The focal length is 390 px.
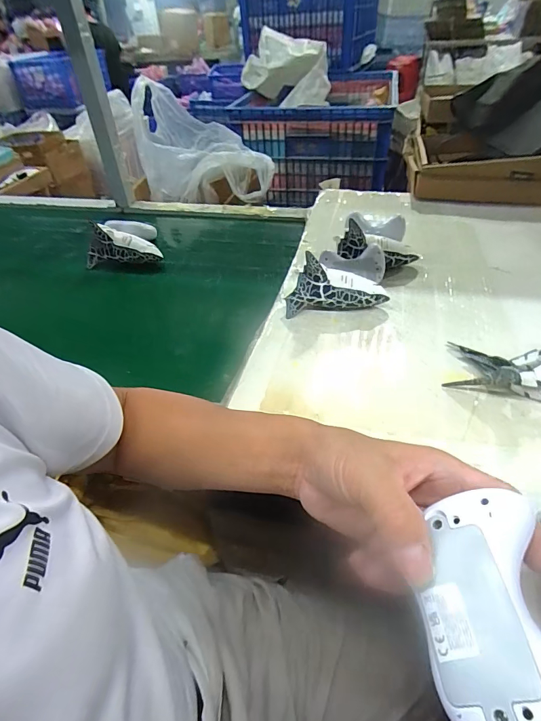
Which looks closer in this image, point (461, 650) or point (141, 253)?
point (461, 650)

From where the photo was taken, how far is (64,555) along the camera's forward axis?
0.746 ft

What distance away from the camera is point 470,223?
0.87 meters

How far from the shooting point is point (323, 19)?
2102 mm

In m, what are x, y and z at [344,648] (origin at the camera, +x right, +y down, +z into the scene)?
(0.093, 0.362, 0.495)

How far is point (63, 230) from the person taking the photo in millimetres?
1025

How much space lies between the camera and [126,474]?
15.51 inches

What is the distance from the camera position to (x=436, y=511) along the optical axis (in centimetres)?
22.4

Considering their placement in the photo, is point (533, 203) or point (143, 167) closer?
point (533, 203)

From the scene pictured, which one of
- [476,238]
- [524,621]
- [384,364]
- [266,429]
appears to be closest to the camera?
[524,621]

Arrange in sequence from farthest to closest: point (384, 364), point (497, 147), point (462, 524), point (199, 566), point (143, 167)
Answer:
point (143, 167)
point (497, 147)
point (384, 364)
point (199, 566)
point (462, 524)

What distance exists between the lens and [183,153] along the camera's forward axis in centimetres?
111.5

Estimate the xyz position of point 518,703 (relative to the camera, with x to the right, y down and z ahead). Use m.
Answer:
(0.102, 0.141, 0.162)

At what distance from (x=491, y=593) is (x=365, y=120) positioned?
1622 mm

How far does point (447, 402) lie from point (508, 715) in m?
0.37

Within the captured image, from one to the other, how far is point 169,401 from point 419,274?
558 millimetres

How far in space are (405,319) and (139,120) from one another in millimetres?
1032

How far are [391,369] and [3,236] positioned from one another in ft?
3.33

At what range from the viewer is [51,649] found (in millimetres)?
191

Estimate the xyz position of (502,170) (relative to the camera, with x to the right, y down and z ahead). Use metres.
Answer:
(0.515, -0.423, 0.875)

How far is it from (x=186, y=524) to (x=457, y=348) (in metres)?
0.74

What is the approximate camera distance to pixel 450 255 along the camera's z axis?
774 millimetres
